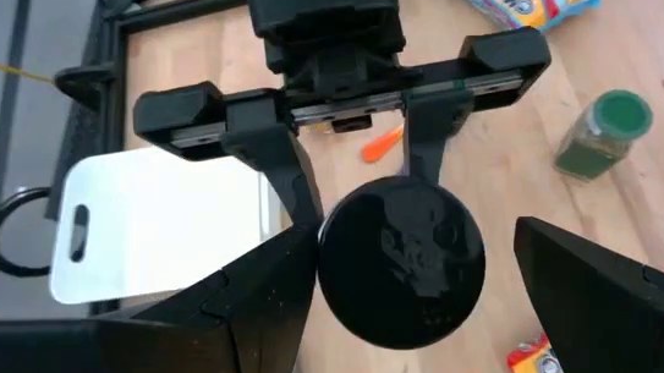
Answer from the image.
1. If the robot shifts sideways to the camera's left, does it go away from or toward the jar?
away from
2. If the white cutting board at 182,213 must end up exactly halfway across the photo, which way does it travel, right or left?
right
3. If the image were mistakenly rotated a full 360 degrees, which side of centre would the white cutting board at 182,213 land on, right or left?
left
